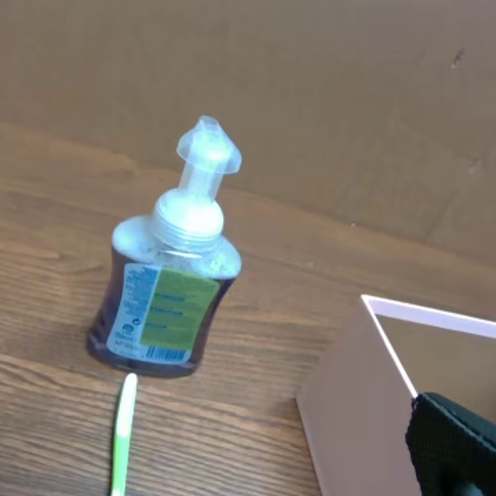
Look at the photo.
can u tell if the bottle near [174, 255] is left or right of gripper
Answer:
In the photo, the bottle near [174, 255] is found to the left of the gripper.
In order to align with the green toothbrush near [128, 391], should the arm translate left or right?
Answer:
In the photo, the green toothbrush near [128, 391] is found to the left of the gripper.
Distance from the jaw tips to the green toothbrush near [128, 391] along the approach axis (inches)?
Answer:
In the pointing direction, the distance still to close between the jaws and the green toothbrush near [128, 391] is 5.7 inches.
How far away from the viewer does the bottle near [174, 255] sit (inches)?
Answer:
From the viewpoint of this photo, the bottle near [174, 255] is 10.1 inches away.
